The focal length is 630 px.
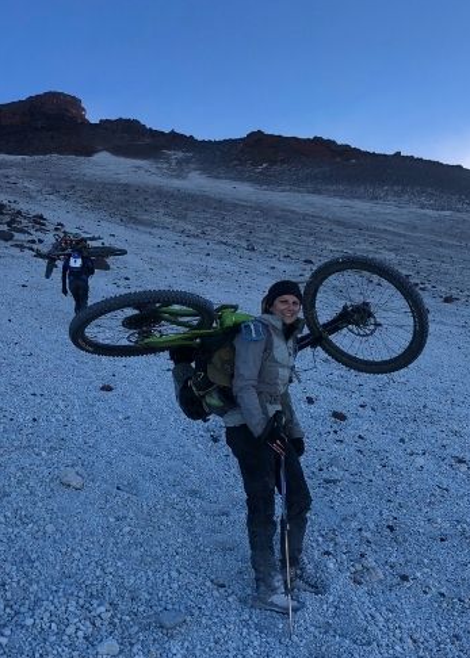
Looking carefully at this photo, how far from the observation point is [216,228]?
30.7 meters

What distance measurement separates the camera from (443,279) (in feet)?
73.5

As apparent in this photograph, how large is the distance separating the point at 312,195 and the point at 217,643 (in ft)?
146

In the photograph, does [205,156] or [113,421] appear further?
[205,156]

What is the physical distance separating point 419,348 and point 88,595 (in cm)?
345

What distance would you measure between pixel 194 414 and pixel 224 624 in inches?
61.6

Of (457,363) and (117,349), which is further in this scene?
(457,363)

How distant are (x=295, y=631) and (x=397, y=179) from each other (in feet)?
169

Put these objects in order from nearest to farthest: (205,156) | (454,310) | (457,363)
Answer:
(457,363) < (454,310) < (205,156)

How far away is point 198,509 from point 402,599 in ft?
6.69

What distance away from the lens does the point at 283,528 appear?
510 centimetres

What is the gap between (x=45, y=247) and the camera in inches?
796

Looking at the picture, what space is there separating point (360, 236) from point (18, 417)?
25424 millimetres

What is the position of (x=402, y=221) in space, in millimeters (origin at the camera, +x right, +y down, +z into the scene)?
(9848, -6316, 36657)

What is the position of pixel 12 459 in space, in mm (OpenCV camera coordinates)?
(-2198, 1298, 6399)

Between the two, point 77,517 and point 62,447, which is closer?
point 77,517

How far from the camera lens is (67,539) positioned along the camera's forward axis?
17.4ft

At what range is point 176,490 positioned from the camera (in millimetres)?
6341

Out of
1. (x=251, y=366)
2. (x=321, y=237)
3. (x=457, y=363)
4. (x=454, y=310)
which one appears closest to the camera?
(x=251, y=366)

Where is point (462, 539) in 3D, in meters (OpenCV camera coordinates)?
(2.16, 2.00, 5.86)

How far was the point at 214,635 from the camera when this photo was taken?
177 inches

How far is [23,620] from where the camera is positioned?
4432 mm

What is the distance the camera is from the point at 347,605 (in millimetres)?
4894
